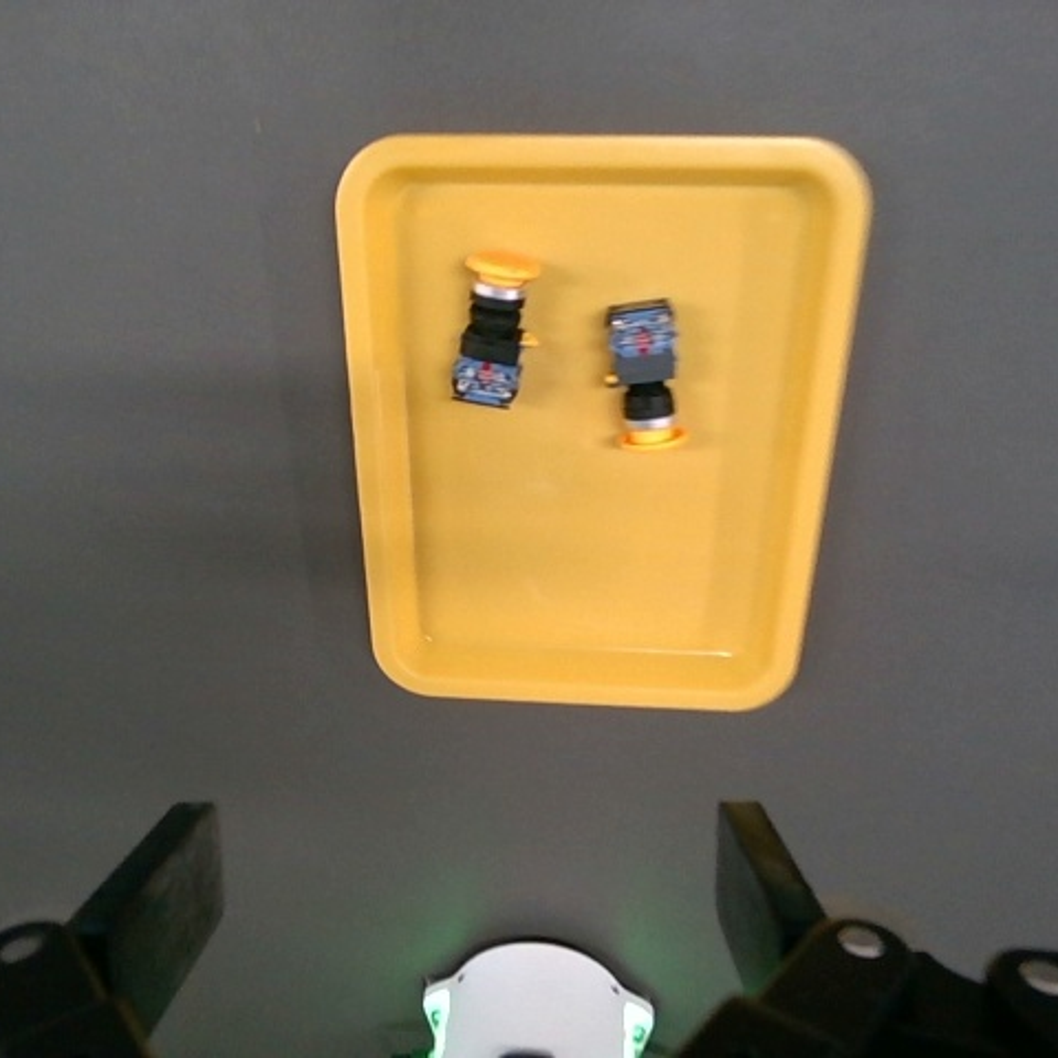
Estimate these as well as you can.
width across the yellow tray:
0.269 meters
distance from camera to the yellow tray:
0.544 meters
